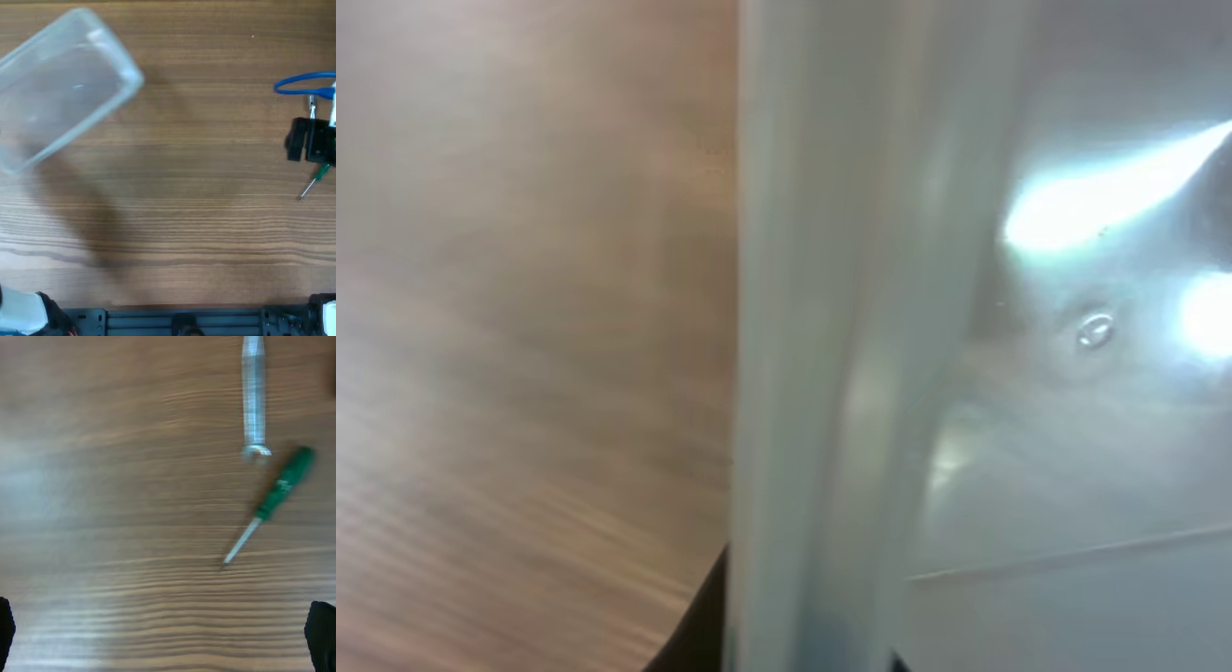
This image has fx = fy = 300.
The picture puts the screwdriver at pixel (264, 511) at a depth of 271 mm.
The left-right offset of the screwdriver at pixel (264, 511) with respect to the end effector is 94 mm right.
